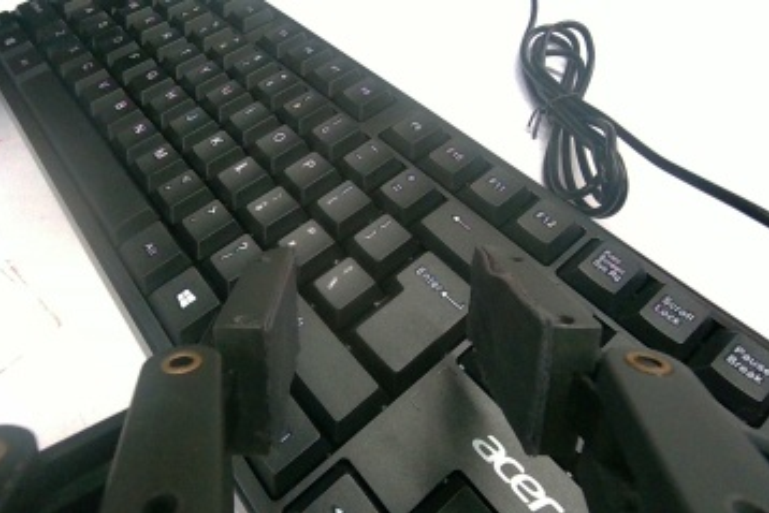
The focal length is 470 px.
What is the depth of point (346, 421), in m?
0.115
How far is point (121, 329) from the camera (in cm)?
15.4
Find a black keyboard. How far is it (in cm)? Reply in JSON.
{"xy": [228, 144], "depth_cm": 17.1}
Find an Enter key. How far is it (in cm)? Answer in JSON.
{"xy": [409, 333], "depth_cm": 12.5}
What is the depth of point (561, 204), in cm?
14.8
